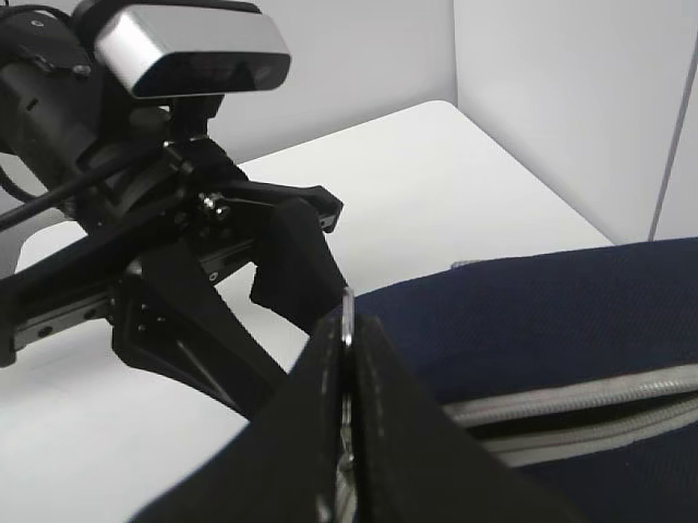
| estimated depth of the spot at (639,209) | 46.3 centimeters |
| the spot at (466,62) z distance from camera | 72.7 centimeters |
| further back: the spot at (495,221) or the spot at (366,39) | The spot at (366,39) |
